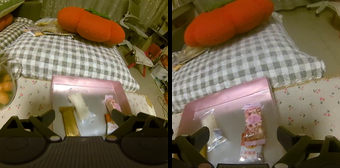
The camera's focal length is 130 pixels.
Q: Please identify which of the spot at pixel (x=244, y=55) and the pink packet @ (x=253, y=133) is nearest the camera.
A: The pink packet @ (x=253, y=133)
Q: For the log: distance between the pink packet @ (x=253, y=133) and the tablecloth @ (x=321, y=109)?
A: 15.2 centimetres
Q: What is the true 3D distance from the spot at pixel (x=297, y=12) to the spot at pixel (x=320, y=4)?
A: 35.5 centimetres
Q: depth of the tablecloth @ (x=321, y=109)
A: 24.9 centimetres
